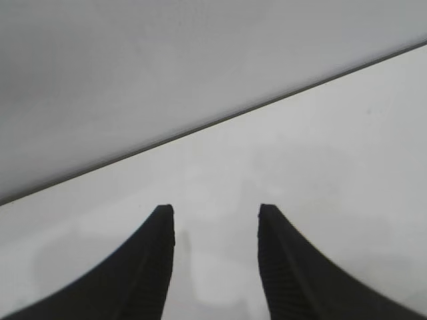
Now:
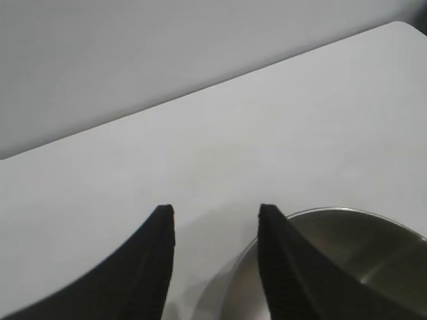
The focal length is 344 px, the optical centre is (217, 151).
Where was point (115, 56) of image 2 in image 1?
[239, 45]
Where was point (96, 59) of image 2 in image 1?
[214, 51]
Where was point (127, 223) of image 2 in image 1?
[229, 261]
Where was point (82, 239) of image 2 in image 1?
[178, 277]
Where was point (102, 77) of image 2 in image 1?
[215, 71]
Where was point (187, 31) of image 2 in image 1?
[339, 9]
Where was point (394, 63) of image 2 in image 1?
out of view
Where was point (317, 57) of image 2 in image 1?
out of view
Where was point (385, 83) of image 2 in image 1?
out of view
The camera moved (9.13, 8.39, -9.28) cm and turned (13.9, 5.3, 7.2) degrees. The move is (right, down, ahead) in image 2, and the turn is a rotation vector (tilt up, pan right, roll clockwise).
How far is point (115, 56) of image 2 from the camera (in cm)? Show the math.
In image 1: (239, 45)
Lens distortion: small
Corrected for the turn = (239, 45) rotated by (-13.9, -5.3, -7.2) degrees = (199, 132)
Disparity in x = 199 - 115 = 84 px
Pixels from centre = 199 - 217 = -18 px
Depth = (focal length * move right - pixels from centre * move ahead) / disparity = (344 * 9.13 - (-18) * (-9.28)) / 84 = (3140.72 - 167.04) / 84 = 2973.68 / 84 = 35.4 cm
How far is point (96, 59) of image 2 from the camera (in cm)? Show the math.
In image 1: (214, 51)
Lens distortion: small
Corrected for the turn = (214, 51) rotated by (-13.9, -5.3, -7.2) degrees = (176, 140)
Disparity in y = 140 - 59 = 81 px
Pixels from centre = 140 - 151 = -11 px
Depth = (focal length * move down - pixels from centre * move ahead) / disparity = (344 * 8.39 - (-11) * (-9.28)) / 81 = (2886.16 - 102.08) / 81 = 2784.08 / 81 = 34.4 cm
